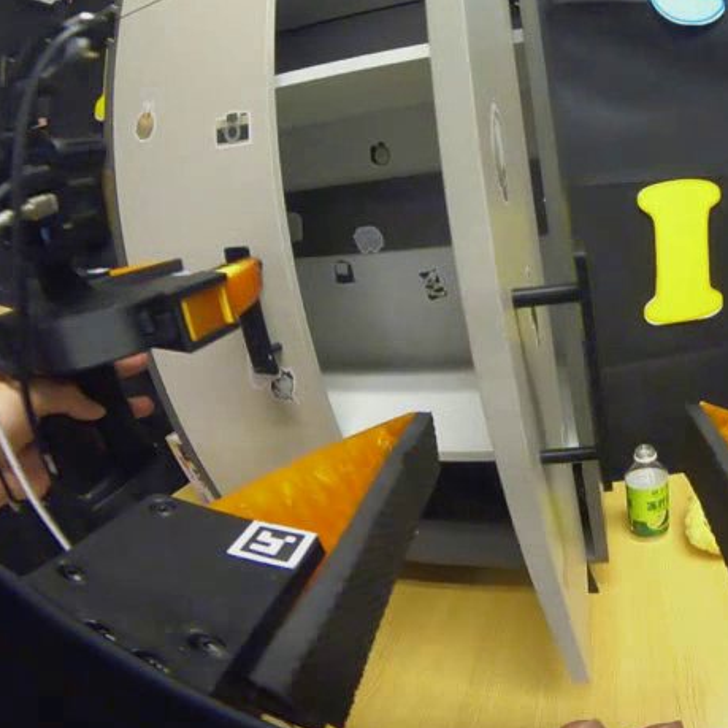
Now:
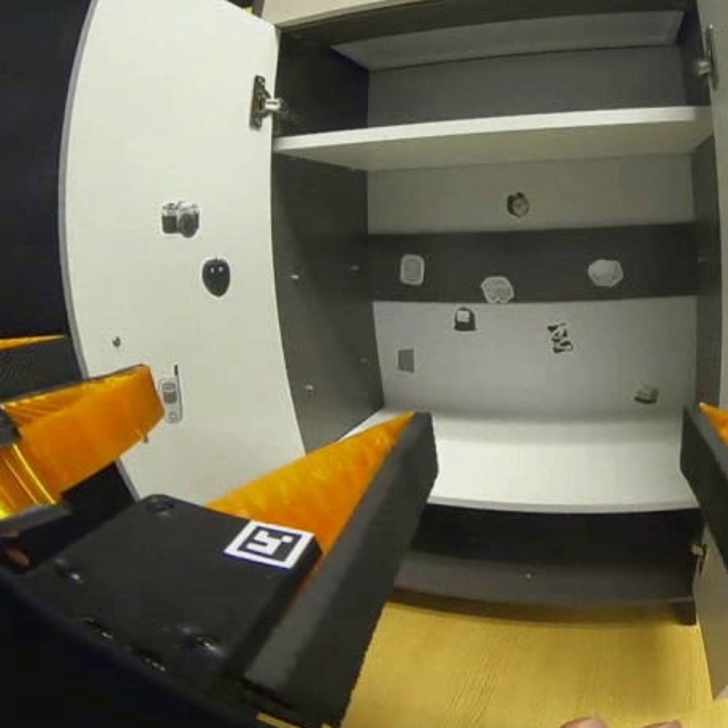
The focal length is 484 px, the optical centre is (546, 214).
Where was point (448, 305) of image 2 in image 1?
[327, 258]
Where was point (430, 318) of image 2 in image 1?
[314, 272]
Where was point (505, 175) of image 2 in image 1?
[366, 126]
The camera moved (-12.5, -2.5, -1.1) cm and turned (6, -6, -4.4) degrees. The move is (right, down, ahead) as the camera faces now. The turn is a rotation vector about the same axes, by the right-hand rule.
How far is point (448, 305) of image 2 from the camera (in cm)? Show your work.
Match in image 1: (327, 258)
Lens distortion: too large to triangulate
Depth by eye ≈ 68.9 cm
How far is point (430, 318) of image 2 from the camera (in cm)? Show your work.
Match in image 1: (314, 272)
Lens distortion: too large to triangulate
Depth by eye ≈ 69.3 cm
